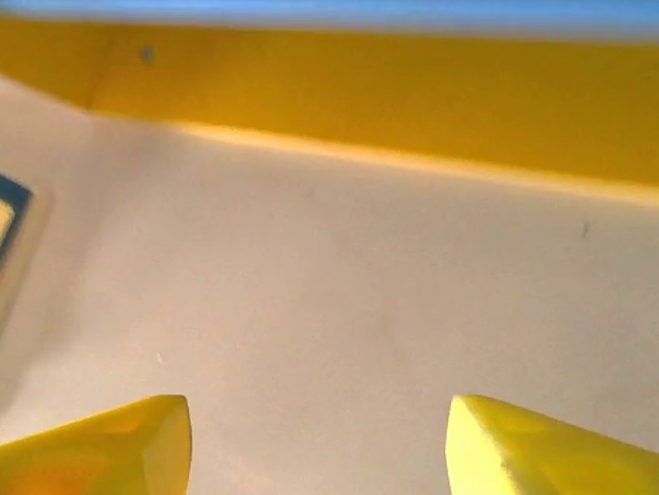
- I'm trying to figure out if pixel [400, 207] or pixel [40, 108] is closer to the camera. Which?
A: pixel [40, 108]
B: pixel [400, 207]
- B
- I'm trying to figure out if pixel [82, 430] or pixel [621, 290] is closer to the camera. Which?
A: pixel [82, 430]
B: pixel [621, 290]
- A
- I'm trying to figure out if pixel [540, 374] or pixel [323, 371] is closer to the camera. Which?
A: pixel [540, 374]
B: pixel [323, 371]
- A
